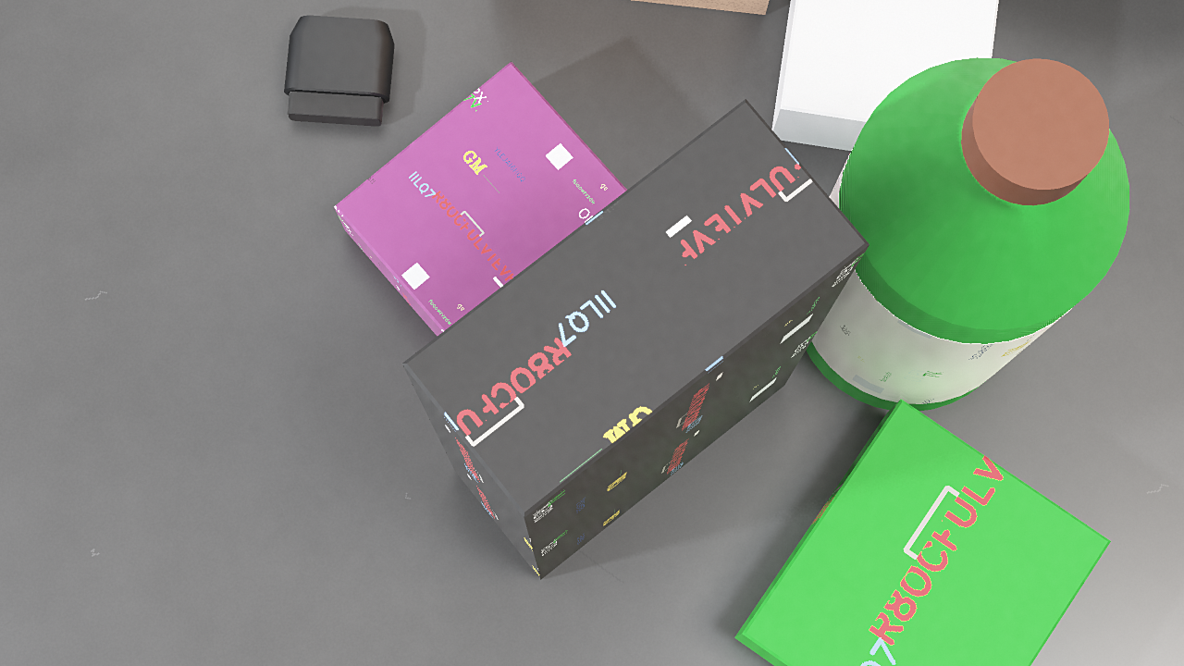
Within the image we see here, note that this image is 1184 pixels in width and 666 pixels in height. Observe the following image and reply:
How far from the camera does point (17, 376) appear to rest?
0.591m

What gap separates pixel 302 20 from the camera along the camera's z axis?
1.981 feet

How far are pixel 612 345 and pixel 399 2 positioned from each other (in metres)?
0.241

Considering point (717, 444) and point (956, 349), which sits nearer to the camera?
point (956, 349)

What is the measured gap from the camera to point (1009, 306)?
1.516 ft

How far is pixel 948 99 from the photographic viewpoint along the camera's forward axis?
45.6cm

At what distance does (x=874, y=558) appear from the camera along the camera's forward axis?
1.816ft

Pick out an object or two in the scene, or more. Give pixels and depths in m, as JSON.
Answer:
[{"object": "box", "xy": [637, 338], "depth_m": 0.412}, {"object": "bottle", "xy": [970, 227], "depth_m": 0.446}]

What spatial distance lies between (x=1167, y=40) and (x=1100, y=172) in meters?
0.182

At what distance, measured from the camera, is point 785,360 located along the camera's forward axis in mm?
518

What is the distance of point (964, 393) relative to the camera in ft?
1.886

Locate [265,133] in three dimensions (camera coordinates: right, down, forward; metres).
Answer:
(-0.103, -0.063, 0.607)

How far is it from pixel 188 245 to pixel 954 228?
0.850ft

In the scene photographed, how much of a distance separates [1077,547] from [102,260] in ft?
1.009

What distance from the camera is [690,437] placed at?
519mm

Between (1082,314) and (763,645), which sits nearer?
(763,645)

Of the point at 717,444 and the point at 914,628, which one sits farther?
the point at 717,444

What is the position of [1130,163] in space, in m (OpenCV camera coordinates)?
(0.170, -0.054, 0.607)
